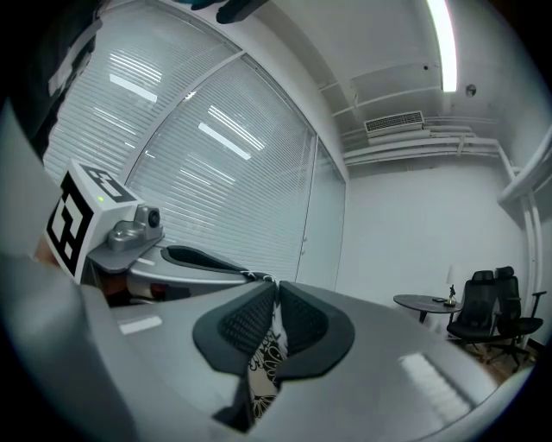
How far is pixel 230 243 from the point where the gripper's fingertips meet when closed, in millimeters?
571

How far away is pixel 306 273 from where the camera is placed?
1.098 metres

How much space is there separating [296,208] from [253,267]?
54.8cm

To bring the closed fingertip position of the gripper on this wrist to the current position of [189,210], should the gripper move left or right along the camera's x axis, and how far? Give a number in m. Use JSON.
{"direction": "left", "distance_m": 0.371}

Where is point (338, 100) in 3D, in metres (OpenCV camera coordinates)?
(1.023, -1.981, 1.680)

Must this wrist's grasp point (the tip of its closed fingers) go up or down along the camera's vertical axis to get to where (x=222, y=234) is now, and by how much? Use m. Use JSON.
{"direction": "down", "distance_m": 0.037}

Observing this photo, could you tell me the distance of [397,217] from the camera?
1.587 m

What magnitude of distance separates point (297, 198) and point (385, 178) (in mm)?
2006

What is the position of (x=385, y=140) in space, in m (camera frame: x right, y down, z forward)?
(1.642, -1.167, 1.508)

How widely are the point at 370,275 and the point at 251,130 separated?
222.7 cm

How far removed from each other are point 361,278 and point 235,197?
202.5 centimetres

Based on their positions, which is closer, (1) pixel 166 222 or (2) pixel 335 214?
(1) pixel 166 222

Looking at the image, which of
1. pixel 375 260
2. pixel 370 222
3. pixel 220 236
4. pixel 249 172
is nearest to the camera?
pixel 220 236

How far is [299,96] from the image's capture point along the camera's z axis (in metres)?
1.112

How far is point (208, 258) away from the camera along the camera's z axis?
126 mm

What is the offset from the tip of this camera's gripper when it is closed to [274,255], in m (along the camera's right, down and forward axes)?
(-0.021, 0.212, 0.724)

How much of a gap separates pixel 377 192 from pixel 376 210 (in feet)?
1.115

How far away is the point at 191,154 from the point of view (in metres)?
0.482

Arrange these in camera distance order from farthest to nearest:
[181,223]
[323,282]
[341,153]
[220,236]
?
[341,153], [323,282], [220,236], [181,223]

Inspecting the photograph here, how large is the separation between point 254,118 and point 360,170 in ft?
7.704

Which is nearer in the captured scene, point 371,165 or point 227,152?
point 227,152

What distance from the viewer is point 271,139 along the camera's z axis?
844mm

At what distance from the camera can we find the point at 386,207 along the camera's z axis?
173.6 centimetres

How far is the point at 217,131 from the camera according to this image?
0.566 meters

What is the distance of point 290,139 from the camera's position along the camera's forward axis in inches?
39.68

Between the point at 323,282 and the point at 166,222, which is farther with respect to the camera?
the point at 323,282

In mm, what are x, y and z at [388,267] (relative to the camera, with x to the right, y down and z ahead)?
(1551, 731, 1448)
